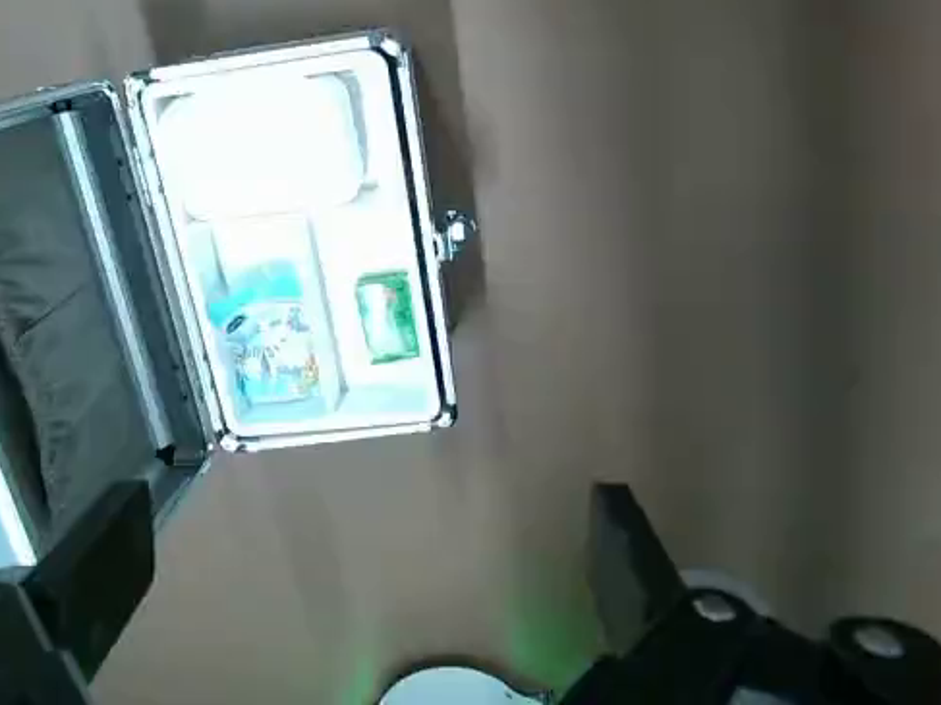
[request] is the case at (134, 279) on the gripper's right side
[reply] No
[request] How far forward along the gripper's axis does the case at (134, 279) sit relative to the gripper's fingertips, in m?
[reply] 0.304
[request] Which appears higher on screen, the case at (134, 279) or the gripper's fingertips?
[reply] The case at (134, 279)
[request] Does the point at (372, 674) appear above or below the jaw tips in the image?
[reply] Below
